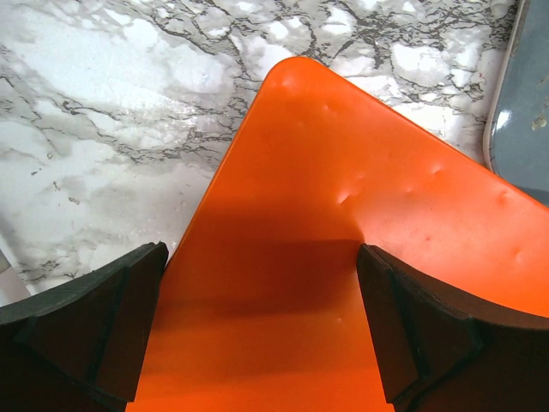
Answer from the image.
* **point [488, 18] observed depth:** 20 centimeters
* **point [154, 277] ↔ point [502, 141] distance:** 23 centimeters
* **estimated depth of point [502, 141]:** 22 centimeters
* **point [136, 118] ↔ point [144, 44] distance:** 4 centimeters
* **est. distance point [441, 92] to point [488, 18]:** 5 centimeters
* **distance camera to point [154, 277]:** 14 centimeters
